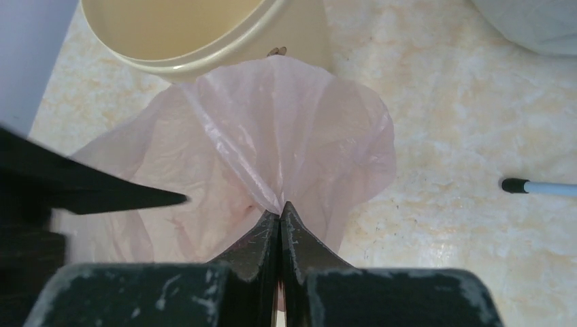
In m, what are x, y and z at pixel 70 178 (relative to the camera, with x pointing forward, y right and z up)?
(0.157, -0.118, -0.007)

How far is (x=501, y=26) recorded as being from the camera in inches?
13.40

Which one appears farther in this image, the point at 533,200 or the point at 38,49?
the point at 38,49

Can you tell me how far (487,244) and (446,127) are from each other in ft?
0.53

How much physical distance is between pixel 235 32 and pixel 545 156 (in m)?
0.40

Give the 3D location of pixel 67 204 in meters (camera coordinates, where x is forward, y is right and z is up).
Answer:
(0.177, -0.135, -0.023)

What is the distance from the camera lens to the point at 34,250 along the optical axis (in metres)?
0.16

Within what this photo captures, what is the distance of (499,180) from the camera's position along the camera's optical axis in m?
0.38

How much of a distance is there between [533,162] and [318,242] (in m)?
0.41

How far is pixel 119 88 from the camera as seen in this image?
582 mm

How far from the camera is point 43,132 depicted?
624mm

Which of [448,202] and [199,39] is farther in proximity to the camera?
[199,39]

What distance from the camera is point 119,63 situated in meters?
0.59

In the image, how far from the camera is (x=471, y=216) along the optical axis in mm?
381

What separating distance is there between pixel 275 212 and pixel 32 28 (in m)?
0.82

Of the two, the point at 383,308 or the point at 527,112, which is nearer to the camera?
the point at 383,308

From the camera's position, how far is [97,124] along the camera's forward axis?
0.58 metres
